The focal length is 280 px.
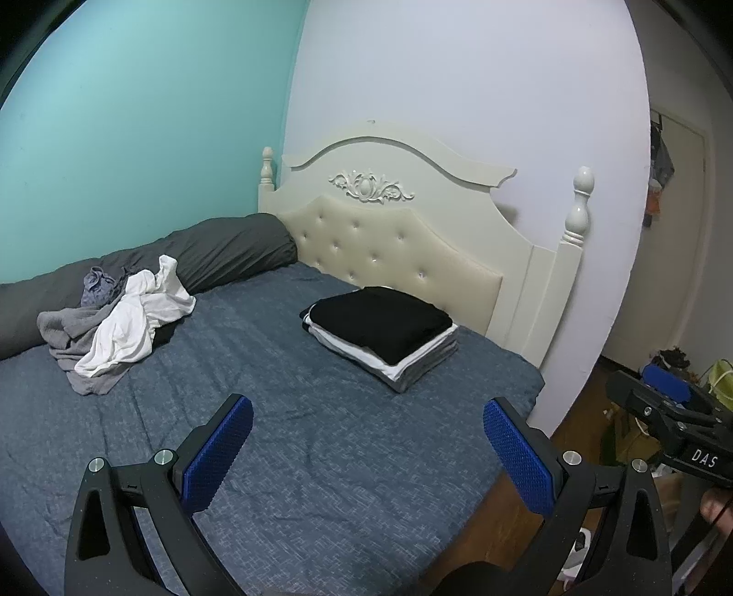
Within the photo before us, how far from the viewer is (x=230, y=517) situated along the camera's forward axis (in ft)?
1.029

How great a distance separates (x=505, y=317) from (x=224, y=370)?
0.789m

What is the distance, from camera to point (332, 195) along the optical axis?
104.5cm

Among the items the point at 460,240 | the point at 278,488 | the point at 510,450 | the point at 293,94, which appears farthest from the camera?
the point at 293,94

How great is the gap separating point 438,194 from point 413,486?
2.486 ft

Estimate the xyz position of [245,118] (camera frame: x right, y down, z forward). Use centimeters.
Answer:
(-63.0, -98.0, 109.6)

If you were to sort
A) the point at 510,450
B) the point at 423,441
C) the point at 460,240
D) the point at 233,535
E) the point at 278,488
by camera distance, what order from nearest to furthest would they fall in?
the point at 510,450, the point at 233,535, the point at 278,488, the point at 423,441, the point at 460,240

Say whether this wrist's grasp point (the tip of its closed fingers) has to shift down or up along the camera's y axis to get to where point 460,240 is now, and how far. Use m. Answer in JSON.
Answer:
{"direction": "up", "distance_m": 0.242}

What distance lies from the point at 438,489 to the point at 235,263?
1034 mm

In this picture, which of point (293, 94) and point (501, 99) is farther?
point (293, 94)

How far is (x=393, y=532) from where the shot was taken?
1.074ft

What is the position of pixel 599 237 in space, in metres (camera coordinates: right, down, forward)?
(0.649, -0.206, 0.576)

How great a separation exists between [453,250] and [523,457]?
2.607 ft

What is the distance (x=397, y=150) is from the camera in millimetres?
814

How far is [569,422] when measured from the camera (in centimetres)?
116.7

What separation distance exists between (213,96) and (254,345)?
1217 mm

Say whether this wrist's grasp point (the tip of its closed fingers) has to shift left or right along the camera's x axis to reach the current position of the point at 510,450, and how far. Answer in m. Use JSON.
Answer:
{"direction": "right", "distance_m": 0.051}

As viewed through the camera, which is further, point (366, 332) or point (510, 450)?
point (366, 332)

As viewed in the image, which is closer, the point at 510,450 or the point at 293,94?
the point at 510,450

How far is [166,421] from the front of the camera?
45.0 centimetres

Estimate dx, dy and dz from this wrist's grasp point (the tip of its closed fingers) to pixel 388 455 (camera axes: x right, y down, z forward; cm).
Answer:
(3.6, 22.7, 33.5)

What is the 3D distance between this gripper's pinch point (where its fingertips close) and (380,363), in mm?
485

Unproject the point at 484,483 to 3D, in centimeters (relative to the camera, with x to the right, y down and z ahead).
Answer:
(20.8, 31.0, 40.8)

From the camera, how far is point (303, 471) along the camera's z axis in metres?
0.418

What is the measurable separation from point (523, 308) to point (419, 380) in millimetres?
369

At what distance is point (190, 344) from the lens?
0.699 m

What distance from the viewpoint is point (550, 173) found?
2.033ft
